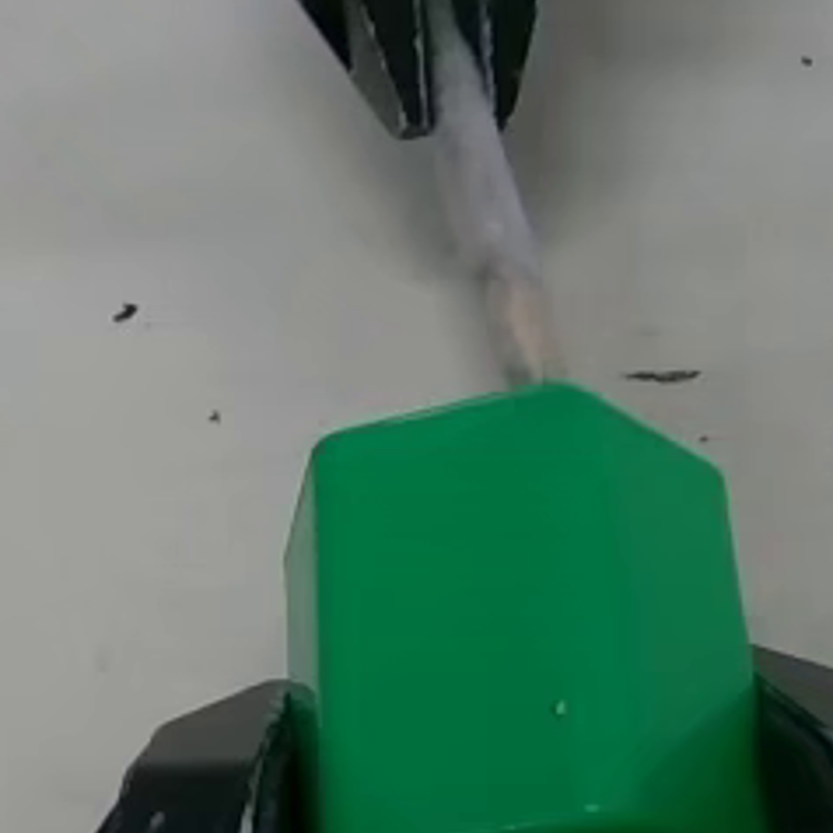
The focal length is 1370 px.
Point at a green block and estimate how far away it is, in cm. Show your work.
Pixel: (519, 624)
Edges: (297, 698), (750, 659)
Size in pixels = sqrt((750 - 297)^2 + (698 - 659)^2) = 455 px
True size: about 2.8 cm
Distance = focal length * true size / size in pixels = 1370 * 2.8 / 455 = 8.4 cm
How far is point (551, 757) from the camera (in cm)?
7.5
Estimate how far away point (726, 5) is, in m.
0.136
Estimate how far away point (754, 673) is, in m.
0.087
